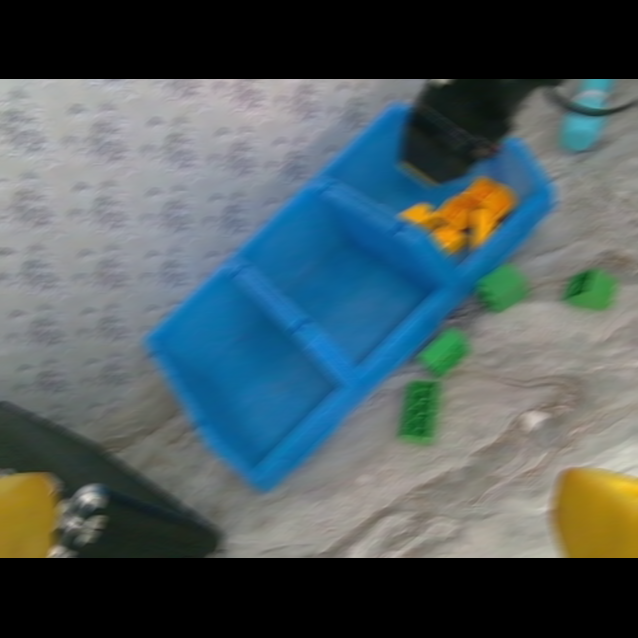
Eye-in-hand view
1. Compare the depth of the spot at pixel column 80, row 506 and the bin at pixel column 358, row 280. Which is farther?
The bin at pixel column 358, row 280.
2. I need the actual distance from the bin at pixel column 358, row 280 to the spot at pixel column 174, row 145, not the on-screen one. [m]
0.290m.
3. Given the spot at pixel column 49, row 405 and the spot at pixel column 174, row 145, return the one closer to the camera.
The spot at pixel column 174, row 145.
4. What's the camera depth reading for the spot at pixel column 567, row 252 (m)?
0.568m.
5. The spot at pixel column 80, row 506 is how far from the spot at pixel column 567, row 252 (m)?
0.550m.
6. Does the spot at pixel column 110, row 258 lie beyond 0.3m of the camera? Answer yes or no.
Yes.
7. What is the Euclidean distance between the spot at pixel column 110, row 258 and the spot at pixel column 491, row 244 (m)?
0.469m.
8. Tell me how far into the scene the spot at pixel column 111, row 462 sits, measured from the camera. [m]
0.623m.
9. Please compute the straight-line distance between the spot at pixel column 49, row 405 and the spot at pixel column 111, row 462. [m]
0.165m.
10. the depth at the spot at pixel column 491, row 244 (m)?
0.555m.
